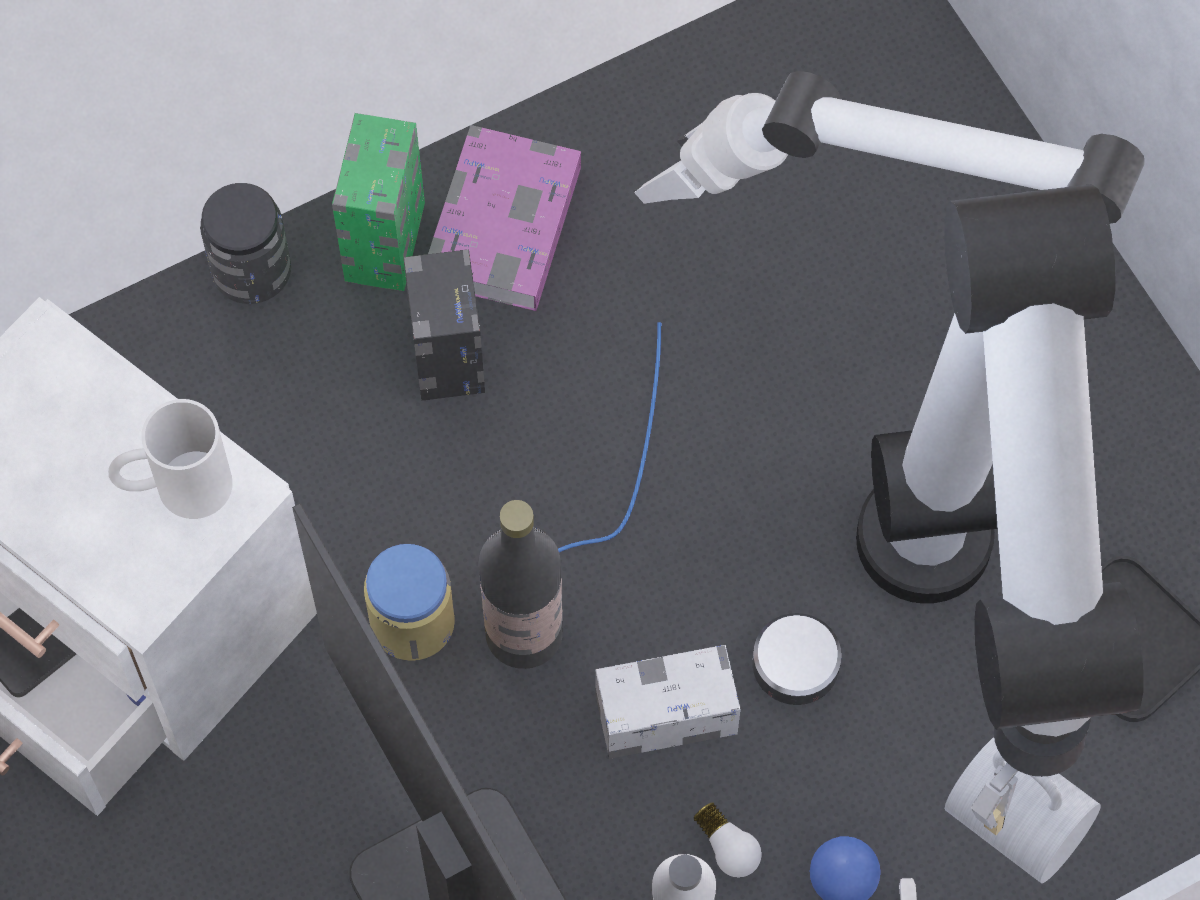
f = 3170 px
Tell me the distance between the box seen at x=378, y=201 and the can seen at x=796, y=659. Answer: 0.60 meters.
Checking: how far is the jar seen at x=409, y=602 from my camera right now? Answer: 3.00 meters.
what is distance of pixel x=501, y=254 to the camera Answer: 3.24 meters.
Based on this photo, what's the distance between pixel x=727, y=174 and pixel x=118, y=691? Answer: 0.77 meters.
